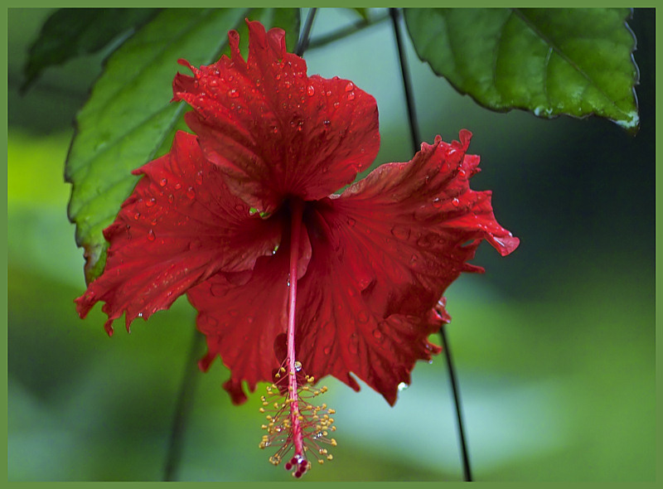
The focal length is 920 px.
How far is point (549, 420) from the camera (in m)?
0.439
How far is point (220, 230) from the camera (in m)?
0.263
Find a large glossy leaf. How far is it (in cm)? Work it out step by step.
Position in the image: (139, 113)
Edges: (72, 220), (206, 11)
Span in pixels = √((206 − 72)² + (220 − 11)²) = 248 px
Real span ≈ 8.0 cm
Distance from the camera = focal length × real span ÷ span in pixels = 920 × 8.0 ÷ 248 = 29.7 cm
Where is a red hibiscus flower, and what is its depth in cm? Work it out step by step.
Position in the image: (295, 234)
Edges: (169, 154), (437, 326)
Span in pixels = √((437 − 169)² + (326 − 154)²) = 318 px
Real span ≈ 8.9 cm
Distance from the camera = focal length × real span ÷ span in pixels = 920 × 8.9 ÷ 318 = 25.7 cm
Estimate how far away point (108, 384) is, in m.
0.414
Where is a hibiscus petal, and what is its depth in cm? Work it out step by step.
Position in the image: (389, 266)
Edges: (320, 375), (467, 132)
Span in pixels = √((467 − 320)² + (375 − 132)²) = 284 px
Real span ≈ 8.1 cm
Distance from the camera = focal length × real span ÷ span in pixels = 920 × 8.1 ÷ 284 = 26.2 cm
